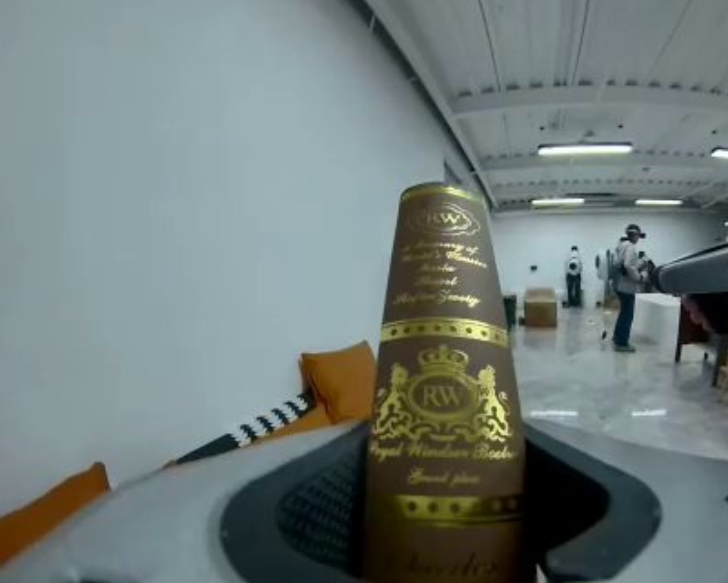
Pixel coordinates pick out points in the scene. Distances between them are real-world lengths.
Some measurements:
How far is pixel x=377, y=214 away from pixel x=535, y=276? Tell me briefly. Close to 4.45 meters.
Pixel x=273, y=66 or pixel x=197, y=288: which one is farther away from the camera? Answer in a sentence. My answer is pixel x=273, y=66.
More than 1 meter between the camera and pixel x=217, y=296? Reply YES or NO. NO
If you stretched a string from pixel x=603, y=214 straight to pixel x=197, y=288, how long would it be? Tell me briefly. About 6.00 meters apart.
Estimate depth: pixel x=603, y=214. Answer in a sentence. That's 3.83 meters.
In this photo, does pixel x=535, y=276 lie less than 3.6 meters from the point the shot was taken from? Reply YES or NO. NO
